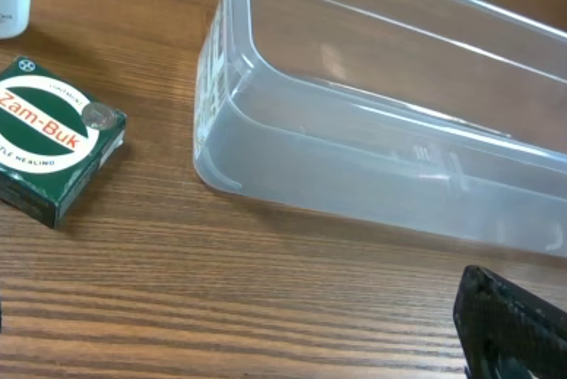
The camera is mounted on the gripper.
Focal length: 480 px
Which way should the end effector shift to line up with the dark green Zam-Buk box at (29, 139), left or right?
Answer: left
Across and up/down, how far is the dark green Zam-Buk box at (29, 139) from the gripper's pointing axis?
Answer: 0.091 m left, 0.031 m down
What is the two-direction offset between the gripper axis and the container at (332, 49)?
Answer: 0.073 m right, 0.030 m down
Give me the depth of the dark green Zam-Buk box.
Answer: approximately 0.216 m
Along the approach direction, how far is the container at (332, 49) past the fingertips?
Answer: approximately 0.255 m
